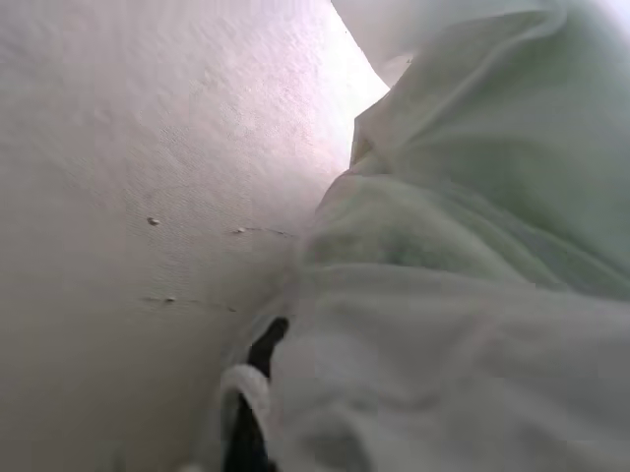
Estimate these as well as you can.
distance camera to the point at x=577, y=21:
3.7 in
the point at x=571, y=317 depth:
3.2 in
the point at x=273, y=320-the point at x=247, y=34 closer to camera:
The point at x=273, y=320
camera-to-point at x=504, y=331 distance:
3.3 in
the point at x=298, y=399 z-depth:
2.7 in
